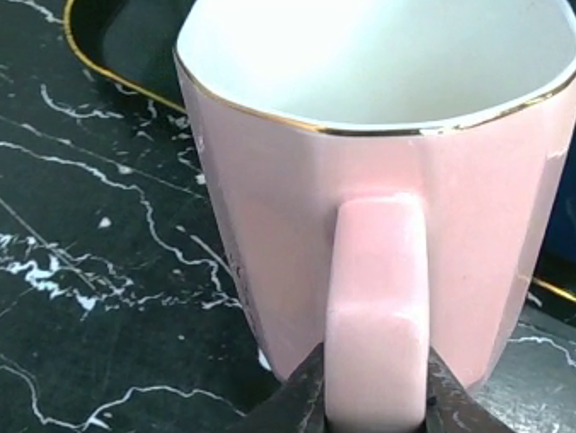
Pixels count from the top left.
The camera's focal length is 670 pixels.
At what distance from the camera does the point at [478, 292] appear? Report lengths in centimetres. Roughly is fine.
13 cm
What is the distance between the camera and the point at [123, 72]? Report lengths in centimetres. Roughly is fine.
34 cm
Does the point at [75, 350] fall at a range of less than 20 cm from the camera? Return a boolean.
false
